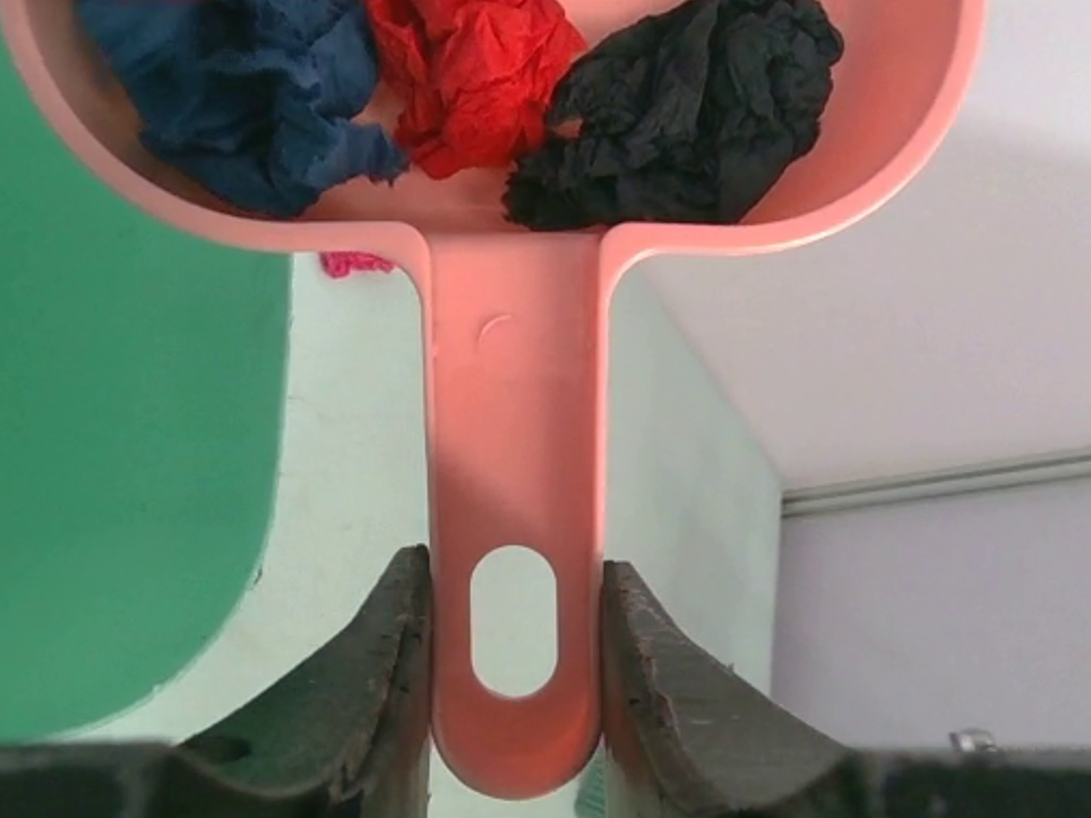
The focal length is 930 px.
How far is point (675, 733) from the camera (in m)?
0.083
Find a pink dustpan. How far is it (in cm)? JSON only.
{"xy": [514, 284], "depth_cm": 12.9}
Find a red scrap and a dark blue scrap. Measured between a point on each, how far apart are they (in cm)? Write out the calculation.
Red scrap: pixel (482, 44), depth ≈ 14.2 cm
Dark blue scrap: pixel (243, 65), depth ≈ 13.7 cm
Gap across the image ≈ 3.6 cm
Depth gap = 14.2 - 13.7 = 0.5 cm
Total distance = √(gap across the image² + depth gap²) = √(3.6² + 0.5²) = 3.6 cm
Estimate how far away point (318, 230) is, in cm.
12.5
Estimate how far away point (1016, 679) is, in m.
0.976
